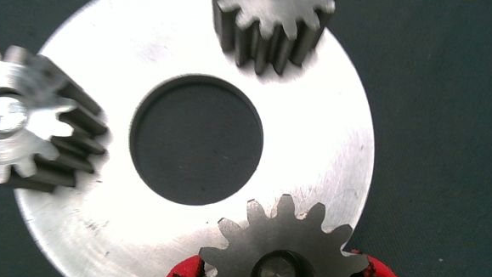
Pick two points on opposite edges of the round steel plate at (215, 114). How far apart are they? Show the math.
Physical size ≈ 13.9 cm
Endpoints: (17, 199), (348, 58)
Apparent size = √((348 - 17)² + (199 - 58)²) = 360 px
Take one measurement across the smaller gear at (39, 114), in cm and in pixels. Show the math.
Physical size ≈ 4.3 cm
Endpoints: (39, 55), (39, 189)
Apparent size = 189 - 55 = 134 px
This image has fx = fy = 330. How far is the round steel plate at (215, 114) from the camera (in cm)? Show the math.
Depth = focal length · physical size / apparent size = 330 · 13.9 / 360 = 12.7 cm
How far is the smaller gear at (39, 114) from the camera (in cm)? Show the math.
Depth = focal length · physical size / apparent size = 330 · 4.3 / 134 = 10.6 cm
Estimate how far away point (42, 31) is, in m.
0.135
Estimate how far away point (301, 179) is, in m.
0.127
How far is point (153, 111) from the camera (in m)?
0.132
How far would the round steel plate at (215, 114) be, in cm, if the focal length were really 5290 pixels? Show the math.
Depth = focal length · physical size / apparent size = 5290 · 13.9 / 360 = 204.3 cm
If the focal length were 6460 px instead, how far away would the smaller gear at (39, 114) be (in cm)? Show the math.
Depth = focal length · physical size / apparent size = 6460 · 4.3 / 134 = 207.3 cm
